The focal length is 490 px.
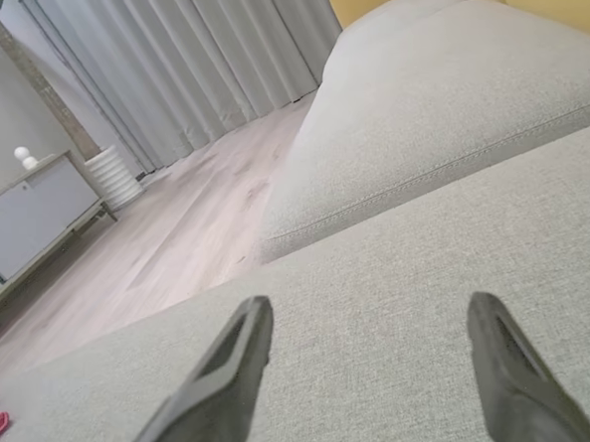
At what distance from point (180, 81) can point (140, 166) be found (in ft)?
2.582

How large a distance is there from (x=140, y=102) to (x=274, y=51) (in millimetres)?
1119

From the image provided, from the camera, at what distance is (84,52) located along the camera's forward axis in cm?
390.8

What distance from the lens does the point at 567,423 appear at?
64mm

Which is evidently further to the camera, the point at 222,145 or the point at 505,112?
the point at 222,145

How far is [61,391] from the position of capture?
45.1cm

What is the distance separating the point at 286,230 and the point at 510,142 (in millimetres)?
296

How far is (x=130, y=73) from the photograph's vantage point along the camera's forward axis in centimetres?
392.2

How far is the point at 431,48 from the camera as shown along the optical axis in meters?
0.981

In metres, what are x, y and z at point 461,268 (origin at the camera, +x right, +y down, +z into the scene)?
(0.101, 0.029, 0.286)

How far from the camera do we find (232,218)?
79.60 inches

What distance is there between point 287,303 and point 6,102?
11.608ft

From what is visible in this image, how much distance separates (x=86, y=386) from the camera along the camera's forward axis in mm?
430

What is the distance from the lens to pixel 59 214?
2833 millimetres

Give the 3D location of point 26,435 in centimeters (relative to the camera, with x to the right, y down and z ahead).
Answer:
(-21.6, 17.4, 40.7)

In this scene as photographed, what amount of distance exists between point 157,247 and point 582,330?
2132 millimetres

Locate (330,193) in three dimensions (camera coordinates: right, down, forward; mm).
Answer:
(47, -35, 639)

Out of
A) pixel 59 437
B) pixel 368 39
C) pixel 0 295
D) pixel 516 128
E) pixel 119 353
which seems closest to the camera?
pixel 59 437

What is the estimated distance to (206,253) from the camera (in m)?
1.817

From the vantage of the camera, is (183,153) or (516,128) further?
(183,153)

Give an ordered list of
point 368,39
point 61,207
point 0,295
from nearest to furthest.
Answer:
point 368,39 < point 0,295 < point 61,207

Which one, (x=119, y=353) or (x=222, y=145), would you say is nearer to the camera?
(x=119, y=353)

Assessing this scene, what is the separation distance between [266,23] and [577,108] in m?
3.358
